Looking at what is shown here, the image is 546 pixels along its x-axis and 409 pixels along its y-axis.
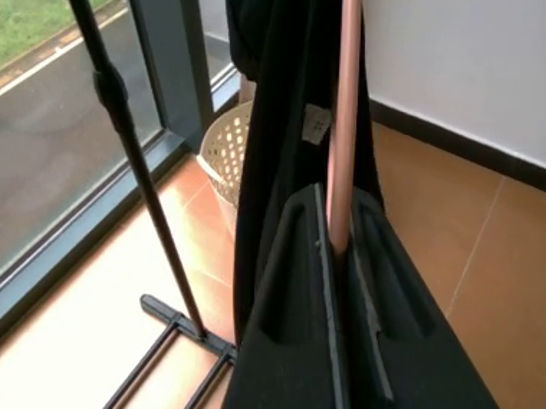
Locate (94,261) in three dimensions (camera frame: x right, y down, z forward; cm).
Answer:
(-49.8, 16.1, 131.8)

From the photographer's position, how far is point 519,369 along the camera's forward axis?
3.556 ft

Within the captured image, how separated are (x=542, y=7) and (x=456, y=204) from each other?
1.874 feet

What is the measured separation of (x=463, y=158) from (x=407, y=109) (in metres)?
0.247

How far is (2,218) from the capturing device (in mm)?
1129

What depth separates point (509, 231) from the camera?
4.341ft

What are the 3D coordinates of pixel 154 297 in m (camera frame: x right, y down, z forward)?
(-0.307, 0.243, 1.216)

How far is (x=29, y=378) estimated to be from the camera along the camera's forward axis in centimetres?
112.5

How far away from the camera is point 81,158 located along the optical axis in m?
1.264

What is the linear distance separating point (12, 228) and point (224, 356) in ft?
2.013

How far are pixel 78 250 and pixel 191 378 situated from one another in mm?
485

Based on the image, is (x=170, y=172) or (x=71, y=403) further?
(x=170, y=172)

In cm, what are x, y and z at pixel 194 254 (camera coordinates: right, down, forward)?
(-21.7, 14.1, 130.9)

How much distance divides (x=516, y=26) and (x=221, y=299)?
1.003 m

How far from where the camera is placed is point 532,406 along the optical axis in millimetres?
1030

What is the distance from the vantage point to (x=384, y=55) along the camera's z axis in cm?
135.0

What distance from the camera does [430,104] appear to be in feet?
4.519

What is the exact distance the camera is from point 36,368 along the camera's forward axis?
1.141 meters

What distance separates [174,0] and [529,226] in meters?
1.144
